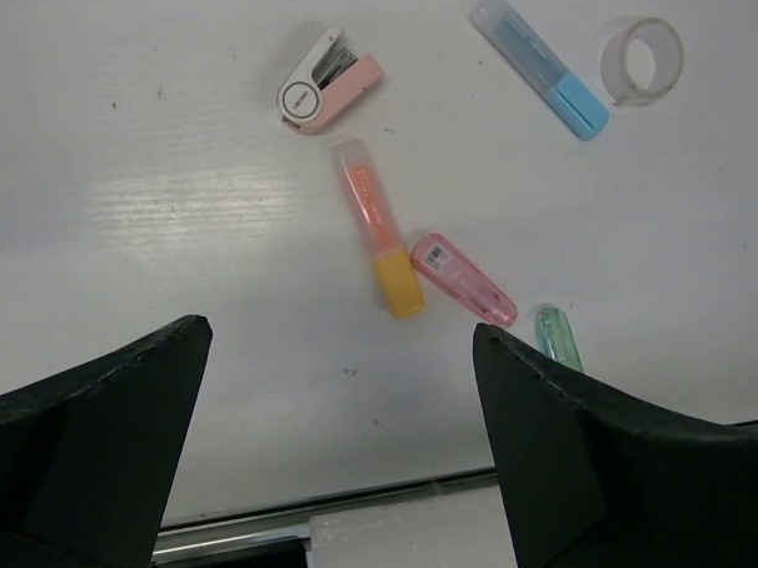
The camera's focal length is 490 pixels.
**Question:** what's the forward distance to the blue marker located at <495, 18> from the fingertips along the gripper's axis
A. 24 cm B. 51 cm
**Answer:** A

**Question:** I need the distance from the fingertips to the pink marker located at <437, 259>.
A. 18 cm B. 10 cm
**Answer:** A

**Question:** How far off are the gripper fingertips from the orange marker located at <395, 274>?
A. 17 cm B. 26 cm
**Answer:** A

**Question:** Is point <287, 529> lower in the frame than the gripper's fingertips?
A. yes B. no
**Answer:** A

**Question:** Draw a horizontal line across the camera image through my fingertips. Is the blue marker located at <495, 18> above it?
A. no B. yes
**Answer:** B

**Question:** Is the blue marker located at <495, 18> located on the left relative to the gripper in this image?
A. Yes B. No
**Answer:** B

